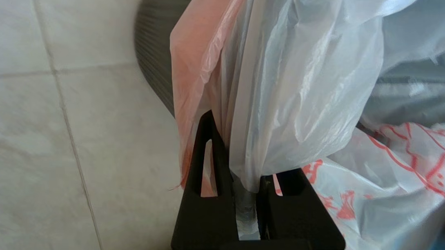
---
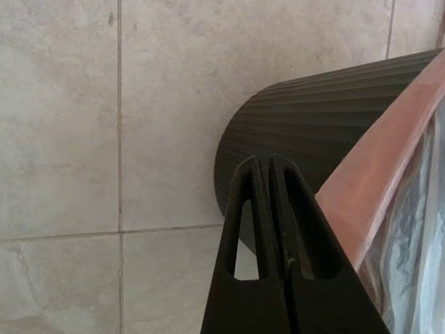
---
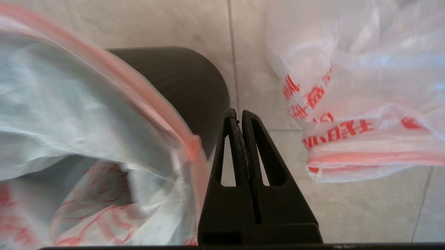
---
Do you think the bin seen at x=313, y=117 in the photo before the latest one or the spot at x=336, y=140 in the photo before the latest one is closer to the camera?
the spot at x=336, y=140 in the photo before the latest one
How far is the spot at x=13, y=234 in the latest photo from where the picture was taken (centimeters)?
Looks like 23.0 centimeters.
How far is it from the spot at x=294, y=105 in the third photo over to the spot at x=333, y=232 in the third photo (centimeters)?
~34.1 centimeters
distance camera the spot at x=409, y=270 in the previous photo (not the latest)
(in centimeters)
It's roughly 11.4 centimeters from the lens.
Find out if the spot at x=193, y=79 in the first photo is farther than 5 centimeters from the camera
Yes.
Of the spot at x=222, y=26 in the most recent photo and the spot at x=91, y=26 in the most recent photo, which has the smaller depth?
The spot at x=222, y=26 in the most recent photo is closer to the camera.
